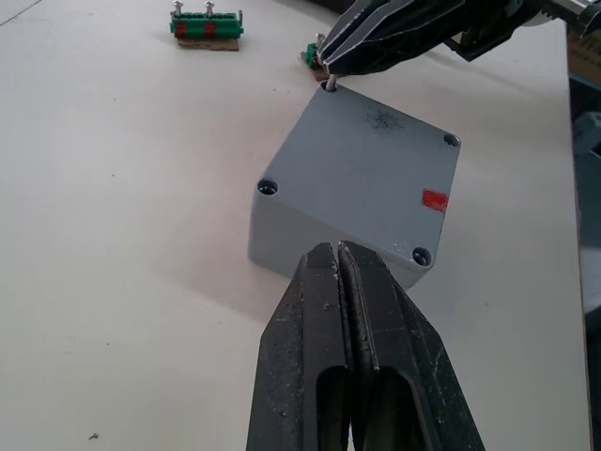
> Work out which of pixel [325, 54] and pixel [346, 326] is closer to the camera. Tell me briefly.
Of pixel [325, 54] and pixel [346, 326], nearest the camera position is pixel [346, 326].
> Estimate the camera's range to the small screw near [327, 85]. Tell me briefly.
The estimated depth of the small screw near [327, 85] from the camera is 169 millimeters.
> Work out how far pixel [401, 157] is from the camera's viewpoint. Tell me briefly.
Pixel [401, 157] has a depth from the camera of 159 millimeters.
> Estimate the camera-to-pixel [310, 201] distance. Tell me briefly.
From the lens, pixel [310, 201] is about 137 millimeters away.
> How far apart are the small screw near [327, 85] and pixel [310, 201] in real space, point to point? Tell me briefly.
The 3D distance between the small screw near [327, 85] and pixel [310, 201] comes to 64 millimeters.
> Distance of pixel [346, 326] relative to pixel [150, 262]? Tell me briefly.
The vector from pixel [150, 262] to pixel [346, 326] has a length of 125 millimeters.
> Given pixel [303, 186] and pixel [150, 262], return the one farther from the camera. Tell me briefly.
Of pixel [303, 186] and pixel [150, 262], the one farther from the camera is pixel [150, 262].
